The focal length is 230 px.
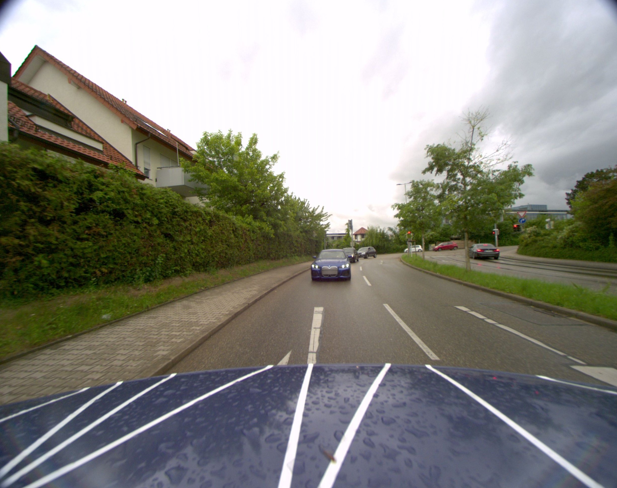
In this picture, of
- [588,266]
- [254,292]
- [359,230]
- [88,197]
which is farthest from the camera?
[359,230]

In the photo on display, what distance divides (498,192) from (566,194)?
218ft

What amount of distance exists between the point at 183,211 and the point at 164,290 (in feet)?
9.06

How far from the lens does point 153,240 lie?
259 inches

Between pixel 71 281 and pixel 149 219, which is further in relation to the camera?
pixel 149 219

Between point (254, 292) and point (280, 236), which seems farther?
point (280, 236)

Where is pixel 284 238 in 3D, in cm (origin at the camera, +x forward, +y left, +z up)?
(2050, 220, 43)

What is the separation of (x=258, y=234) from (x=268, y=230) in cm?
96

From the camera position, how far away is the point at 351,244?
49.0m

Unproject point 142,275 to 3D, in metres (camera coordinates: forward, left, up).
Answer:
(6.18, 4.47, -0.86)

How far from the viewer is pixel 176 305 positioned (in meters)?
6.41

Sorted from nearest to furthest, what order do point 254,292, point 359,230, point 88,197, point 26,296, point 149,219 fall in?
1. point 26,296
2. point 88,197
3. point 149,219
4. point 254,292
5. point 359,230

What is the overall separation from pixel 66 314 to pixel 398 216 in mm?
17833

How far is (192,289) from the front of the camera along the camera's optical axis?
25.2ft

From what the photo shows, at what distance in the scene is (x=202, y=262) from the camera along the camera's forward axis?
8.97 m

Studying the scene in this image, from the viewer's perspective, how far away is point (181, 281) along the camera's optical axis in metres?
7.91

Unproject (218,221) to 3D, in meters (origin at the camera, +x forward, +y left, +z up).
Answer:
(10.39, 4.04, 0.98)

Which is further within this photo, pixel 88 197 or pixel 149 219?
pixel 149 219

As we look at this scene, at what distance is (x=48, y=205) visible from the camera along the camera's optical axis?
13.6 ft

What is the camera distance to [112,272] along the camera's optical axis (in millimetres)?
5465

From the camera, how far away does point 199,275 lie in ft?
30.0

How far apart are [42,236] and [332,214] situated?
26.2 meters

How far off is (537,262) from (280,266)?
62.6 feet
